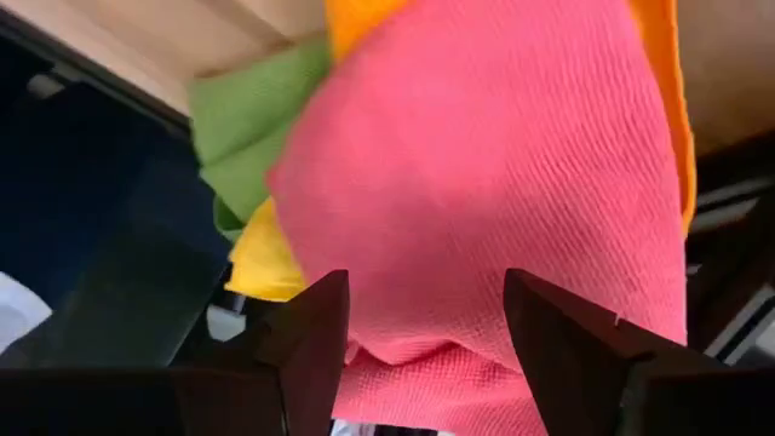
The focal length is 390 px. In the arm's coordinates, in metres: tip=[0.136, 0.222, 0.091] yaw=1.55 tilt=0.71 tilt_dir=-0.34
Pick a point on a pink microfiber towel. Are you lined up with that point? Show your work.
Pink microfiber towel: at (486, 182)
Going straight down, the gripper lands at: (457, 181)
Gap right in the image ≈ 0.009 m
Gap up in the image ≈ 0.002 m
Image right, in the arm's axes = (cos(yaw), sin(yaw)) = (cos(1.55), sin(1.55)) = (0.021, 1.000)
Image up, in the arm's axes = (-sin(yaw), cos(yaw)) = (-1.000, 0.021)
Move = gap right * image right + gap up * image up = 0.009 * (0.021, 1.000) + 0.002 * (-1.000, 0.021) = (-0.002, 0.009) m
Goal = tip + move = (0.136, 0.222) + (-0.002, 0.009) = (0.134, 0.231) m
Length of the move = sqrt((-0.002)^2 + 0.009^2) = 0.009 m
Lined up (within 0.02 m)? 0.009 < 0.02, so yes
